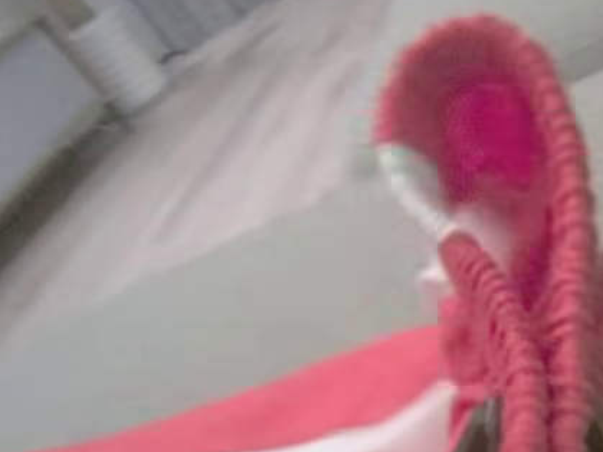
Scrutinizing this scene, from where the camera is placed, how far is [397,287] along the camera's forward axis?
247mm

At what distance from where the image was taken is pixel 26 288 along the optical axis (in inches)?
89.61

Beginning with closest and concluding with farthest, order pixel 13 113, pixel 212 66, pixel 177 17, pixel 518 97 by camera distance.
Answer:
pixel 518 97 < pixel 13 113 < pixel 212 66 < pixel 177 17

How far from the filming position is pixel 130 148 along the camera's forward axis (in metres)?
2.94

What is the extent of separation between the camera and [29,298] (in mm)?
2185

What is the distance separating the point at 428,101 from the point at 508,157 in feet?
0.06

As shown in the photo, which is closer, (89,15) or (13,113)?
(13,113)

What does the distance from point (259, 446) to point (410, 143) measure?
107mm

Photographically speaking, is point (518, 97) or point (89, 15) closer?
point (518, 97)

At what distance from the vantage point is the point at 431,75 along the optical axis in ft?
0.42

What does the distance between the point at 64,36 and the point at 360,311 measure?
3091 mm

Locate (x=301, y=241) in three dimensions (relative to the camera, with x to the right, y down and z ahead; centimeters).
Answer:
(0.1, 0.7, 34.1)

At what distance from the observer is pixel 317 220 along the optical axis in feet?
1.15

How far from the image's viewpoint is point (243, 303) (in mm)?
321

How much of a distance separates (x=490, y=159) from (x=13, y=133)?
2.82 metres

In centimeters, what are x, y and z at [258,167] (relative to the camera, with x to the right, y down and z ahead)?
(-9.3, -13.6, 190.3)

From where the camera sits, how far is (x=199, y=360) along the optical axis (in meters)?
0.30
